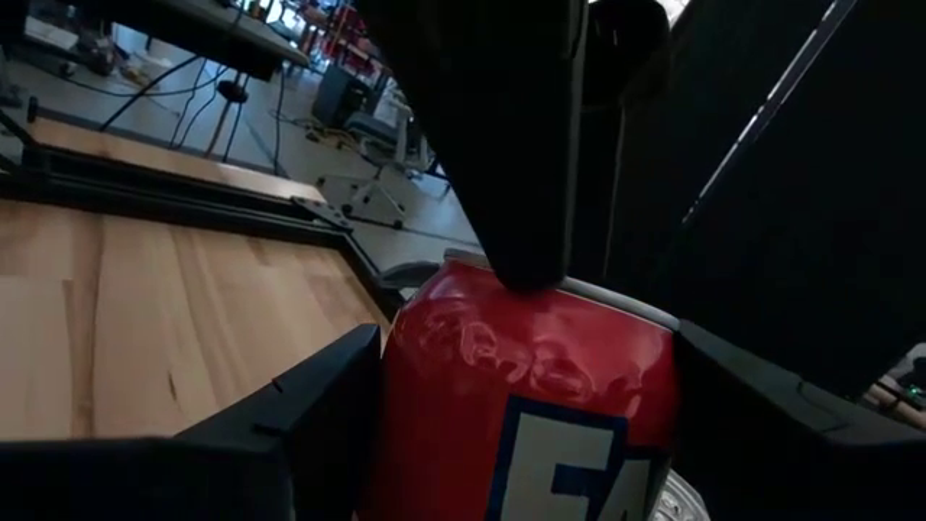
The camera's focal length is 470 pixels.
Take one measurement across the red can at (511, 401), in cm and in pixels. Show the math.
True size ≈ 5.3 cm
Edges: (384, 382), (672, 427)
Size in the image = √((672 − 384)² + (427 − 382)²) = 291 px
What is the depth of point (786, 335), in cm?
110.2
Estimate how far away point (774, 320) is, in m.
1.12
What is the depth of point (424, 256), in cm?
295.1
